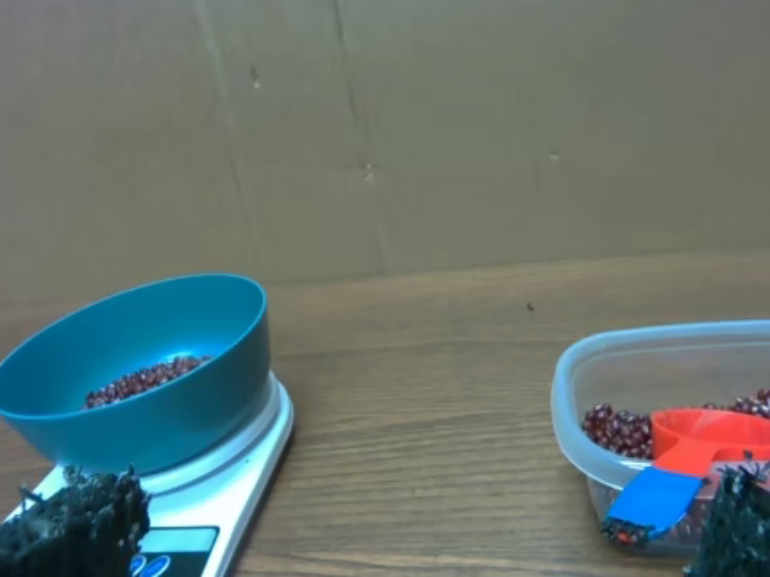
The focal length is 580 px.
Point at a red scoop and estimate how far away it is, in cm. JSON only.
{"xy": [733, 429], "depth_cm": 27.9}
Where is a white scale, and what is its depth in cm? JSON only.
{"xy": [206, 492], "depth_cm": 34.2}
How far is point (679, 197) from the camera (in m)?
0.57
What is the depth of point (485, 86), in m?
0.55
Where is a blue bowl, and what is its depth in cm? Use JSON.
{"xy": [197, 313], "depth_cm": 44.0}
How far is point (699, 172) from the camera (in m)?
0.56
